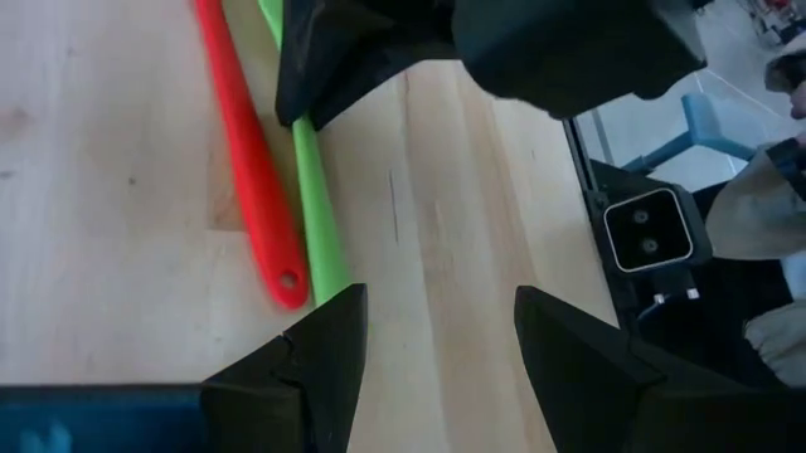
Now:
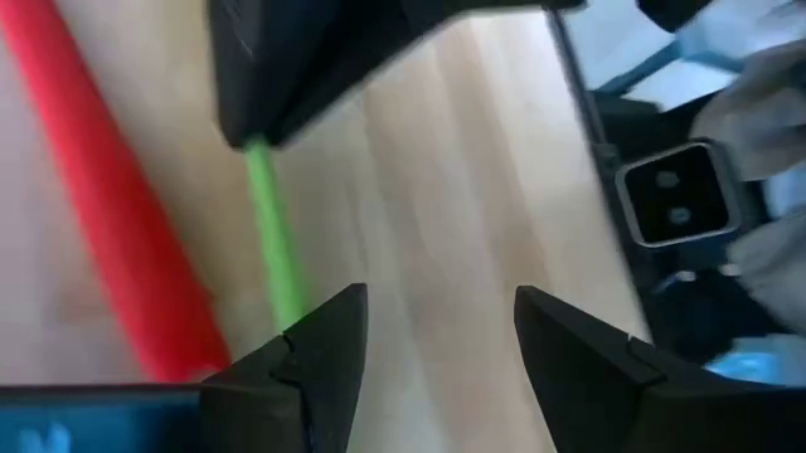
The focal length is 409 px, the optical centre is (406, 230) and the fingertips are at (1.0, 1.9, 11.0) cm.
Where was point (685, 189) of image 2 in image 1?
[653, 224]
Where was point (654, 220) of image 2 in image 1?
[629, 250]
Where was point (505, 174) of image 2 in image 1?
[509, 203]
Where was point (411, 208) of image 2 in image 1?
[434, 214]
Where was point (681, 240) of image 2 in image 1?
[650, 266]
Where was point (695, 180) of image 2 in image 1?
[661, 218]
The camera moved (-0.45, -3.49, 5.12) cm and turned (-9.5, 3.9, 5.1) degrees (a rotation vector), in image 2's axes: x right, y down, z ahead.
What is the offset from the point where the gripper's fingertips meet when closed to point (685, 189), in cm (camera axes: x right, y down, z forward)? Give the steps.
Same point in image 1: (653, 224)
Lens distortion: small
Corrected for the turn = (653, 224) rotated by (9.5, -3.9, -5.1) degrees = (617, 136)
Disparity in x = 617 - 685 = -68 px
Pixels from centre = 617 - 406 = 211 px
Depth = (focal length * move right - pixels from centre * move ahead) / disparity = (409 * (-0.45) - 211 * 5.12) / (-68) = (-184.05 - 1080.32) / (-68) = -1264.37 / (-68) = 18.6 cm
Right of the camera ~ 12.9 cm
Down from the camera ~ -1.9 cm
Offset = (right, down, depth) - fingertips = (12.9, -1.9, 18.6) - (1.0, 1.9, 11.0) = (11.9, -3.8, 7.6) cm
Between the fingers? no
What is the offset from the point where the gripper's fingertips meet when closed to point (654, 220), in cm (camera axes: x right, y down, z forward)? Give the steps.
Same point in image 1: (629, 250)
Lens distortion: small
Corrected for the turn = (629, 250) rotated by (9.5, -3.9, -5.1) degrees = (594, 164)
Disparity in x = 594 - 654 = -60 px
Pixels from centre = 594 - 406 = 188 px
Depth = (focal length * move right - pixels from centre * move ahead) / disparity = (409 * (-0.45) - 188 * 5.12) / (-60) = (-184.05 - 962.56) / (-60) = -1146.61 / (-60) = 19.1 cm
Right of the camera = (x - centre x) * depth / focal length = (654 - 406) * 19.1 / 409 = 11.6 cm
Down from the camera = (y - centre y) * depth / focal length = (220 - 230) * 19.1 / 409 = -0.5 cm
Offset = (right, down, depth) - fingertips = (11.6, -0.5, 19.1) - (1.0, 1.9, 11.0) = (10.6, -2.4, 8.1) cm
Between the fingers? no
